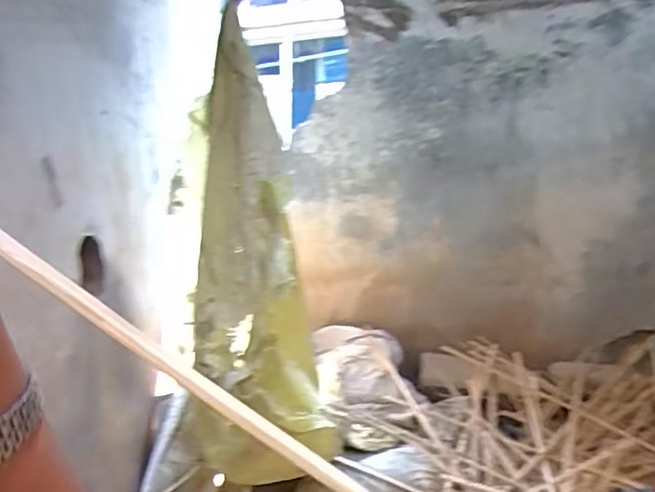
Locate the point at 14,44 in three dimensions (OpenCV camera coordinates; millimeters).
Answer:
(-337, -216, 593)

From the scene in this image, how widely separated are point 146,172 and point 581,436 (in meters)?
0.993

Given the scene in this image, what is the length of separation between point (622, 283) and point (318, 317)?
0.797 metres

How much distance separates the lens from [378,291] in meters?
1.592

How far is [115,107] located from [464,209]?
3.021ft

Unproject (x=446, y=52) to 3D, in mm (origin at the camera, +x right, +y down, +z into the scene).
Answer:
(279, -453, 1333)

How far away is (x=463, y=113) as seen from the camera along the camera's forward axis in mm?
1384

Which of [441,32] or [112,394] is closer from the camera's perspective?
[112,394]

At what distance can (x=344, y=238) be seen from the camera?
1500mm

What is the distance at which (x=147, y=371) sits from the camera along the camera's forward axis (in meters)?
0.991

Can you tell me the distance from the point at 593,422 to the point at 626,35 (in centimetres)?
83.9

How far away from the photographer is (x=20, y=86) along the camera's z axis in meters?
0.627

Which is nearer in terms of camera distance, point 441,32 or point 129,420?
point 129,420

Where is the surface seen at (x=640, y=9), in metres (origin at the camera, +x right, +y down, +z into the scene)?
(0.678, -0.513, 1.249)

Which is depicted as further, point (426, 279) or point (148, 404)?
point (426, 279)

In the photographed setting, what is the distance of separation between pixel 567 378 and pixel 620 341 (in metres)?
0.190

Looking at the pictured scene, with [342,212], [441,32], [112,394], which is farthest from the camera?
[342,212]

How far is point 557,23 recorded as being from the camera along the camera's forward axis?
1.283 metres

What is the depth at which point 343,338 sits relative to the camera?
1.508m

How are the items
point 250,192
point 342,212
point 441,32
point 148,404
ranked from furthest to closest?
1. point 342,212
2. point 441,32
3. point 148,404
4. point 250,192

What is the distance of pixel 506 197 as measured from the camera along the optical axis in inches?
56.31

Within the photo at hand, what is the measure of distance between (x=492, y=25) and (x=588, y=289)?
70.6 centimetres

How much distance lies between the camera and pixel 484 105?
4.383ft
